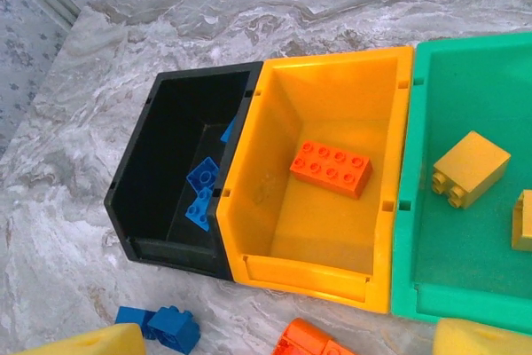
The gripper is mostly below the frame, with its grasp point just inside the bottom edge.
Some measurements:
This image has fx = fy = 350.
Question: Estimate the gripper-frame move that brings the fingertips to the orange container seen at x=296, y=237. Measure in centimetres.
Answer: 1.0 centimetres right, 8.0 centimetres down, 19.2 centimetres forward

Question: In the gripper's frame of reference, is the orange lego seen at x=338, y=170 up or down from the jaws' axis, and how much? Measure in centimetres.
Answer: 2.4 centimetres down

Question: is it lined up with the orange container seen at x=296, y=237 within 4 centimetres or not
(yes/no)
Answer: no

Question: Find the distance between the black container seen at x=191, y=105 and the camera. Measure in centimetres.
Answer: roughly 36.4 centimetres

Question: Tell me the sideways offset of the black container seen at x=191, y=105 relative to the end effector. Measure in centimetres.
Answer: 9.8 centimetres left

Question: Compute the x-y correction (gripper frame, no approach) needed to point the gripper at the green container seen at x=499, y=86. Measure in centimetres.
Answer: 15.1 centimetres right, 4.6 centimetres up

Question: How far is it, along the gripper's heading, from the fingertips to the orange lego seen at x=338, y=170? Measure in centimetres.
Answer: roughly 20.5 centimetres

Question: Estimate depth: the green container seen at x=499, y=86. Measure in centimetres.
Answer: roughly 24.1 centimetres

